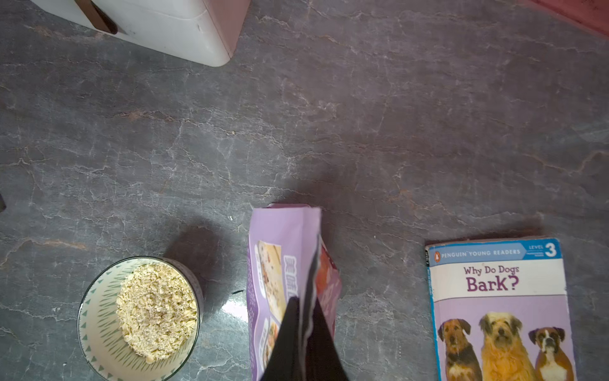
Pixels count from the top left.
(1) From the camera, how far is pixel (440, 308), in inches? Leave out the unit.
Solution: 10.5
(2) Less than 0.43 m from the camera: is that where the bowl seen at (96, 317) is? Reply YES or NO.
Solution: YES.
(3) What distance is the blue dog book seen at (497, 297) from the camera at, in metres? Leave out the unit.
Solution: 0.262
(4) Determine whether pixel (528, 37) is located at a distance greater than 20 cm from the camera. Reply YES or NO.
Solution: YES.
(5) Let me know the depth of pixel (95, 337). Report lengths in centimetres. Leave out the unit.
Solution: 21.3
